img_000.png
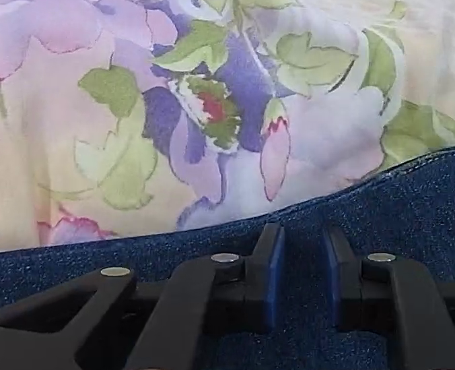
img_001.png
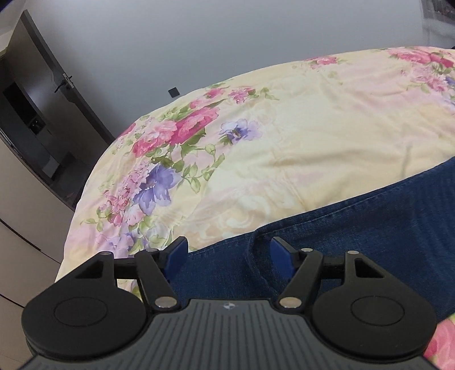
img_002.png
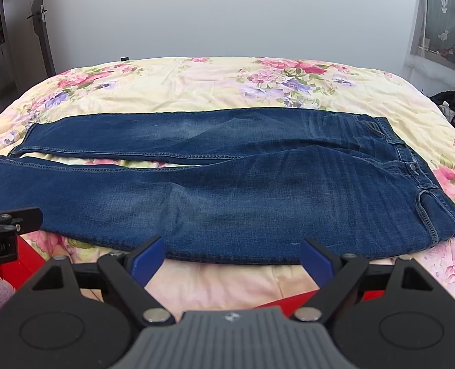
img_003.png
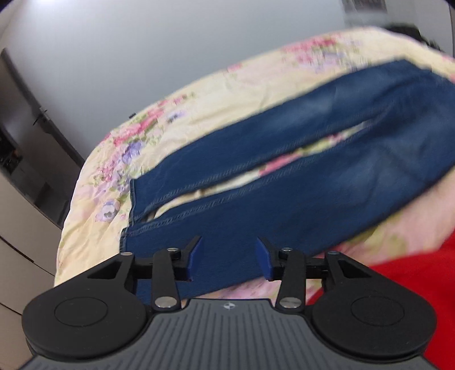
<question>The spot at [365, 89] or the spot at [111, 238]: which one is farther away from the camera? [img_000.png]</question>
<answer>spot at [365, 89]</answer>
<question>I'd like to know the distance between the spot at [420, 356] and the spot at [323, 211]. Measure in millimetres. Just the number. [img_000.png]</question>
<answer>80</answer>
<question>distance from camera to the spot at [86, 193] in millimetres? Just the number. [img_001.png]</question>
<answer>474</answer>
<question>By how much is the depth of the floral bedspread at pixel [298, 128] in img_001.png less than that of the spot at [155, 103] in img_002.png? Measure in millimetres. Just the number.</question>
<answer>311</answer>
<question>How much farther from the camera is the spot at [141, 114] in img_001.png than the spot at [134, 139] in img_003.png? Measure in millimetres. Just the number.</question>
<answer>1204</answer>
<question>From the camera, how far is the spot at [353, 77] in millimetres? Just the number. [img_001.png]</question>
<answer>396</answer>
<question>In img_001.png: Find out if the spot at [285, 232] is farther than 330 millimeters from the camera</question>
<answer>no</answer>
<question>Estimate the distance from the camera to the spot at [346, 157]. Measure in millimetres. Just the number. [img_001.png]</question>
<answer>282</answer>
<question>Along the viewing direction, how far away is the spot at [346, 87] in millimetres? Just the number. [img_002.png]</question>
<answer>745</answer>
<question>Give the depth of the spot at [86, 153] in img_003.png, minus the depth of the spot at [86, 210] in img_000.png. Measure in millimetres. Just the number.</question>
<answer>1903</answer>
